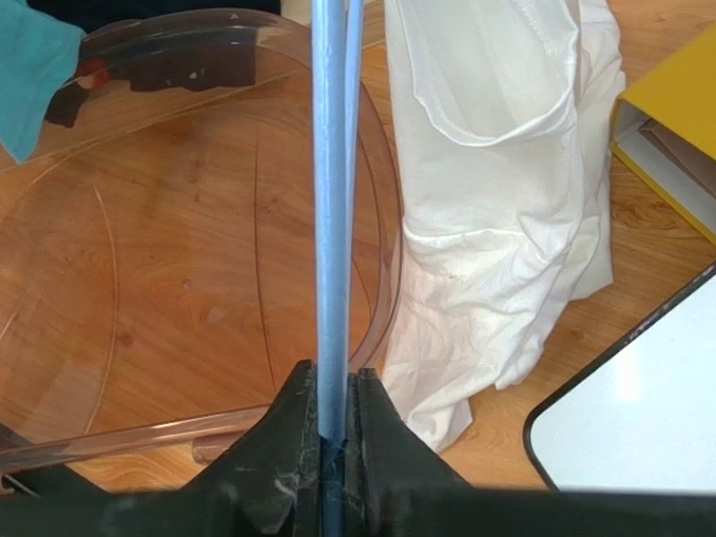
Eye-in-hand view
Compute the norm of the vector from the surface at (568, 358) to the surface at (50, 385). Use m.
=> 0.440 metres
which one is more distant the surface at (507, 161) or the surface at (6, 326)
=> the surface at (6, 326)
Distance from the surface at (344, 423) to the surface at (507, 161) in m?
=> 0.270 metres
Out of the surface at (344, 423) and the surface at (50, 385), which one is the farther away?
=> the surface at (50, 385)
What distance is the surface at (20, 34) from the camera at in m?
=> 0.513 metres
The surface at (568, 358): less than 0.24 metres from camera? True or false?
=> false
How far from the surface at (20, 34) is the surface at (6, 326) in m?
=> 0.272 metres
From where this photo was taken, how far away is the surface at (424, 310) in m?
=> 0.419 metres
